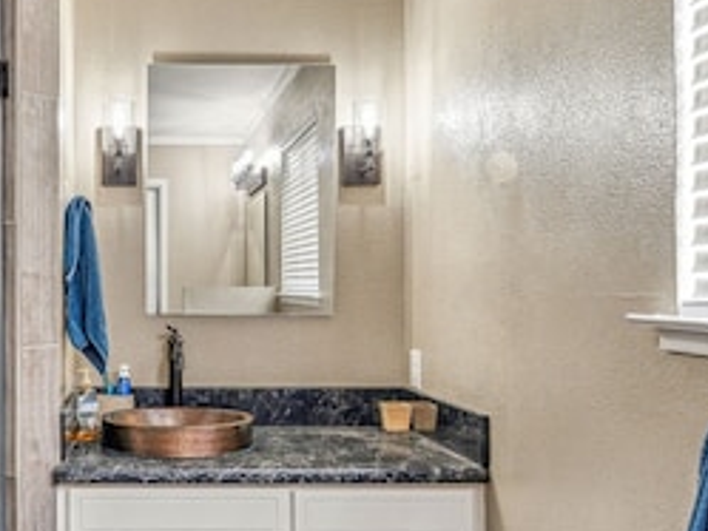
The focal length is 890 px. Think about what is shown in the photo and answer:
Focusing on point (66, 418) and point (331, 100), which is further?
point (331, 100)

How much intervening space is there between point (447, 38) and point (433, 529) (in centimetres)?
139

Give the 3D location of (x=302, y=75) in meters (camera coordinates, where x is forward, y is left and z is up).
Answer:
(3.04, 0.19, 0.63)

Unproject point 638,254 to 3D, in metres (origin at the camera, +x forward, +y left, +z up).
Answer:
(1.76, -0.48, 0.02)

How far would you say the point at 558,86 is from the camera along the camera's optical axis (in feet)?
6.75

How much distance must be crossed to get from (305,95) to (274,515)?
1408 millimetres

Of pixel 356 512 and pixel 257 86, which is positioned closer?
pixel 356 512

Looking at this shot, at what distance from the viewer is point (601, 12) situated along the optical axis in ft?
6.21

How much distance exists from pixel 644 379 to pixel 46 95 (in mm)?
1518

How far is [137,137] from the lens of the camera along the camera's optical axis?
2.91 meters

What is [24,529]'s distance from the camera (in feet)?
6.99

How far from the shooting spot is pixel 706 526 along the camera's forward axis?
142cm

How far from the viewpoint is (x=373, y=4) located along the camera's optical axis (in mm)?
3123

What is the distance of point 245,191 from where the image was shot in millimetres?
2965

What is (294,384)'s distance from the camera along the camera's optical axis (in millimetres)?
3025

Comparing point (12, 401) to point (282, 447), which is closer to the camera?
point (12, 401)

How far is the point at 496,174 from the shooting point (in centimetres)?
238

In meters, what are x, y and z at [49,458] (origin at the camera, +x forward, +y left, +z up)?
(2.21, 0.79, -0.51)

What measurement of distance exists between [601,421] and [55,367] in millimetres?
1287

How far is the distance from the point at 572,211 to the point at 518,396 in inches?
19.9

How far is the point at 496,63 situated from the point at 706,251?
95 cm
